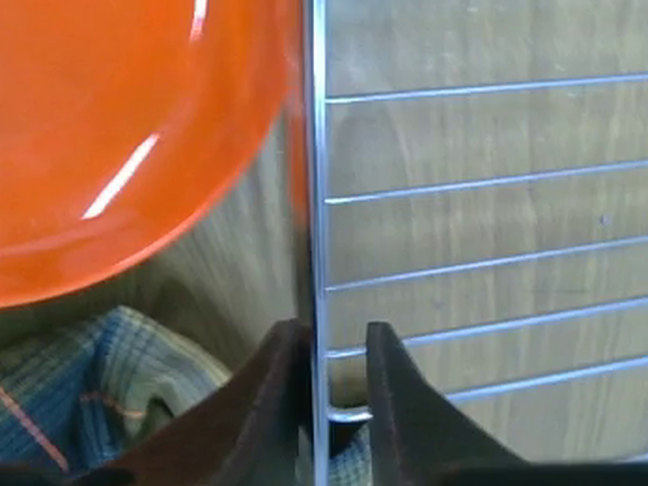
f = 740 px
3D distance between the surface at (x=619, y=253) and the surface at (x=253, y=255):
14.5 cm
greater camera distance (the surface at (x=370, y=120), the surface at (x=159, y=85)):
the surface at (x=370, y=120)
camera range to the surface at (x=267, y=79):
17.1 cm
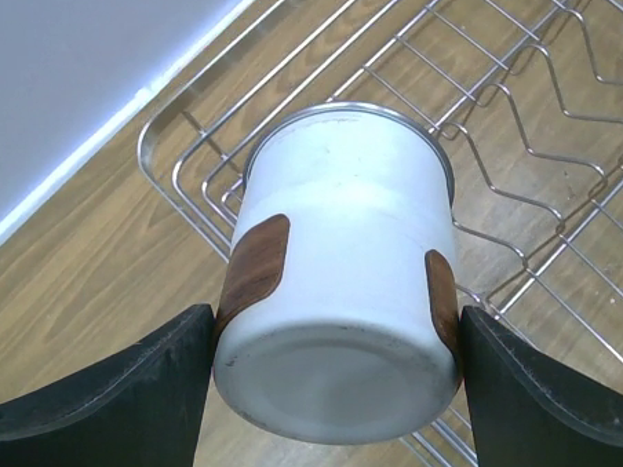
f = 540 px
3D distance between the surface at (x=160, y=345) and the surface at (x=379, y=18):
33.8 cm
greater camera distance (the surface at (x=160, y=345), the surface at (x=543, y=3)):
the surface at (x=543, y=3)
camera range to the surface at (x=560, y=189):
34.7 cm
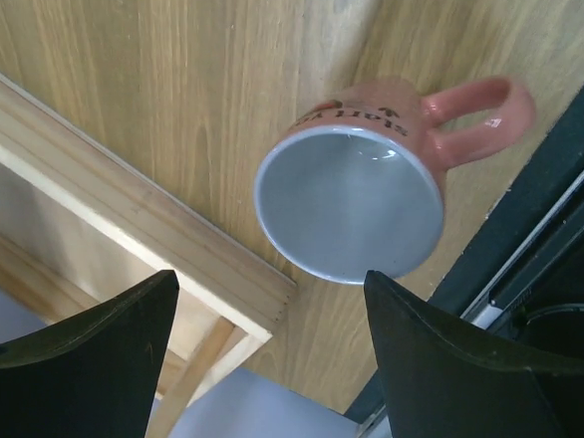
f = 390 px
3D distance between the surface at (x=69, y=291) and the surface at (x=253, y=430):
26.2 cm
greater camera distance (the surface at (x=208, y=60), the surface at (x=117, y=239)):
the surface at (x=117, y=239)
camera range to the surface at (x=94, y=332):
8.5 cm
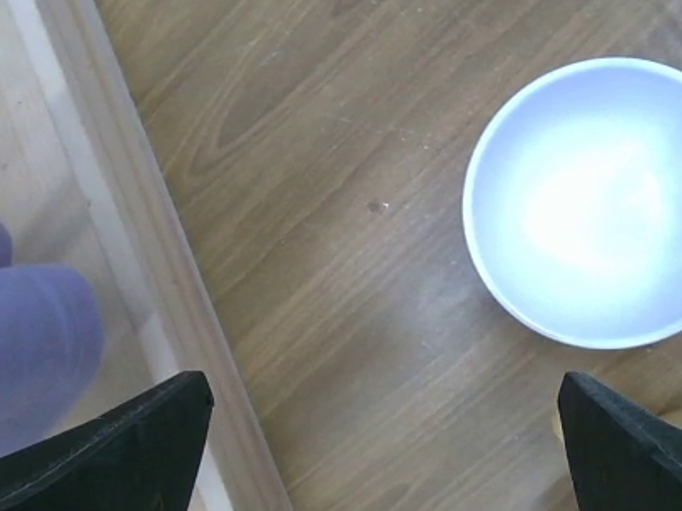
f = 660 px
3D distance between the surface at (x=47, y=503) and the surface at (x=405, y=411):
27.7 cm
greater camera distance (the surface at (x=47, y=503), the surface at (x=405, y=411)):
the surface at (x=405, y=411)
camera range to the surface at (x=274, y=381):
37.5 cm
